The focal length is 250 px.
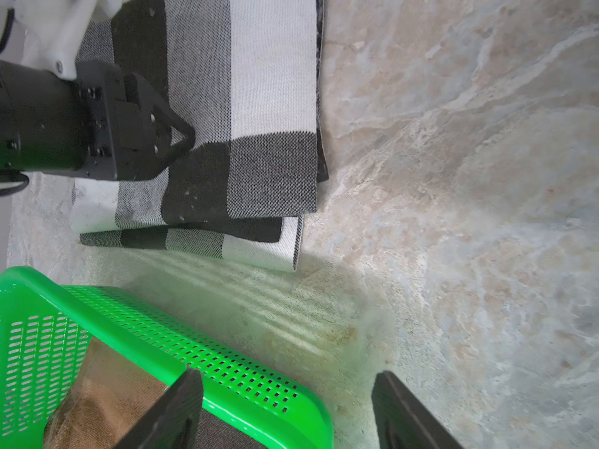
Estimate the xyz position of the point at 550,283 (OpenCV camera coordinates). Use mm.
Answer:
(165, 36, 170)

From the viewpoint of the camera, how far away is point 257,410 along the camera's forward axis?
0.14 m

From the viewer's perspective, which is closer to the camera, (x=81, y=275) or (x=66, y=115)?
(x=66, y=115)

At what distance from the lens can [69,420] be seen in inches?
10.73

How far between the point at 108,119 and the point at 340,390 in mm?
268

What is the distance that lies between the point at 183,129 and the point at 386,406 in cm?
25.0

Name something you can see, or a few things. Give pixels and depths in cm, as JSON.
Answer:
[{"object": "checked scarf", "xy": [249, 116], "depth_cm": 23.0}]

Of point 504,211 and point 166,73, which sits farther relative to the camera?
point 166,73

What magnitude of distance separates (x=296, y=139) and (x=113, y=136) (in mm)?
136

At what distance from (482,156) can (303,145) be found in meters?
0.13

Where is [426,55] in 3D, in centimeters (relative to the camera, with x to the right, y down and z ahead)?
(9.5, -11.8, 19.6)

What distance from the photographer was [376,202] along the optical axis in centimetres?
20.8

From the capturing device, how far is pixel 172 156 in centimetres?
23.3

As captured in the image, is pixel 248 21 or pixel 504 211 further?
pixel 248 21

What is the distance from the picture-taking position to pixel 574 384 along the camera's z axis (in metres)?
0.17

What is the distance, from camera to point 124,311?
23.7 centimetres

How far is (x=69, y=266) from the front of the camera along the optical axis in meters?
0.36

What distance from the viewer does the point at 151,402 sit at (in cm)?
24.9
